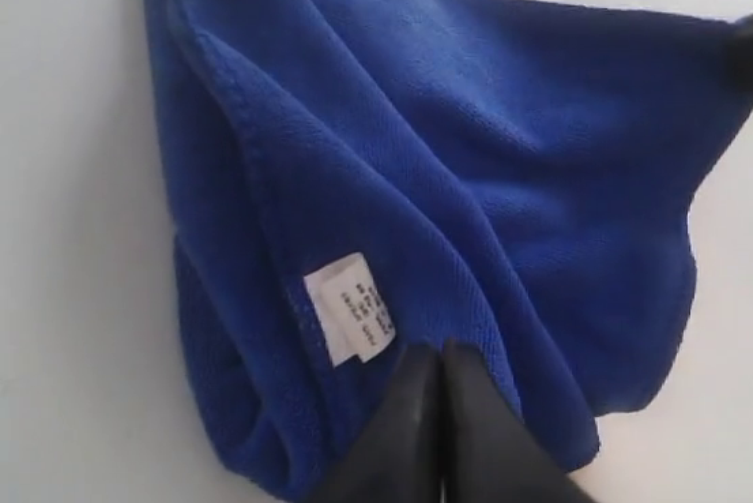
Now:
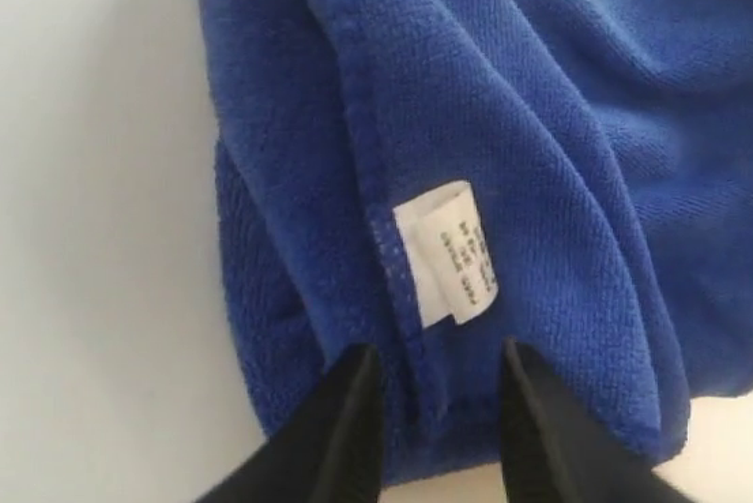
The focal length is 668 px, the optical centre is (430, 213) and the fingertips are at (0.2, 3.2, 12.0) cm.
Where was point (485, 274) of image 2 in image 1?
[381, 321]
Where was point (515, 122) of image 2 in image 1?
[393, 206]
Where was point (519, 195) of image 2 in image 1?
[405, 260]
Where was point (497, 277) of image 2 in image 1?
[394, 323]
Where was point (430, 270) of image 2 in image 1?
[335, 322]
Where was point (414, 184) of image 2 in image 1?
[318, 258]
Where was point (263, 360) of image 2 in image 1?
[214, 402]
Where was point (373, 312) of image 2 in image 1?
[291, 357]
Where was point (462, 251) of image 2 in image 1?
[360, 305]
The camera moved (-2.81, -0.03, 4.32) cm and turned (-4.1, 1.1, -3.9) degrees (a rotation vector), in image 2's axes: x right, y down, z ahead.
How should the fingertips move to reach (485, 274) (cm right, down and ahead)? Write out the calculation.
In image 1: (381, 321)
Lens distortion: small
Without the rotation = (381, 321) rotated by (4.1, -1.1, 3.9) degrees = (363, 269)
Disparity in x = 363 − 485 = -122 px
Pixels from centre = 363 − 430 = -67 px
Depth = (focal length × move right − pixels from centre × move ahead) / disparity = (668 × (-2.81) − (-67) × 4.32) / (-122) = (-1877.08 − (-289.44)) / (-122) = -1587.64 / (-122) = 13.0 cm
Right of the camera = (x − centre x) × depth / focal length = (485 − 430) × 13.0 / 668 = 1.1 cm
Down from the camera = (y − centre y) × depth / focal length = (274 − 213) × 13.0 / 668 = 1.2 cm
Offset = (right, down, depth) − fingertips = (1.1, 1.2, 13.0) − (0.2, 3.2, 12.0) = (0.9, -2.0, 1.0) cm
Would the fingertips close on that exact spot? no
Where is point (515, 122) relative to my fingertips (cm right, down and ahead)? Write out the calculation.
In image 1: (393, 206)
Lens distortion: small
Without the rotation = (393, 206) rotated by (4.1, -1.1, 3.9) degrees = (382, 155)
Disparity in x = 382 − 515 = -133 px
Pixels from centre = 382 − 430 = -48 px
Depth = (focal length × move right − pixels from centre × move ahead) / disparity = (668 × (-2.81) − (-48) × 4.32) / (-133) = (-1877.08 − (-207.36)) / (-133) = -1669.72 / (-133) = 12.6 cm
Right of the camera = (x − centre x) × depth / focal length = (515 − 430) × 12.6 / 668 = 1.6 cm
Down from the camera = (y − centre y) × depth / focal length = (122 − 213) × 12.6 / 668 = -1.7 cm
Offset = (right, down, depth) − fingertips = (1.6, -1.7, 12.6) − (0.2, 3.2, 12.0) = (1.4, -4.9, 0.6) cm
Would the fingertips close on that exact spot? no
